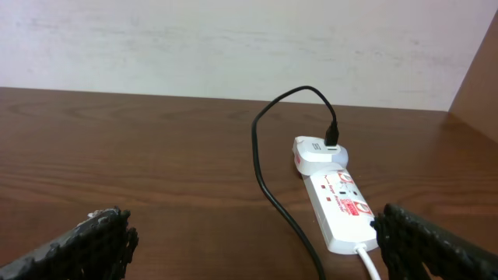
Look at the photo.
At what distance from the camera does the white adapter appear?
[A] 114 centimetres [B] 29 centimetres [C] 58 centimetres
B

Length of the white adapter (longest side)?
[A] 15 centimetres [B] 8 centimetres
A

